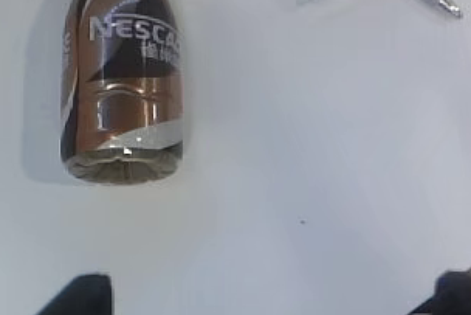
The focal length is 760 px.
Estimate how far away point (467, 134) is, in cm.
43.6
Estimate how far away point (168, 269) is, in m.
0.39
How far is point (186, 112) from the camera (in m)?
0.41
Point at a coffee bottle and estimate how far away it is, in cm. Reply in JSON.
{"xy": [123, 83], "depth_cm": 35.0}
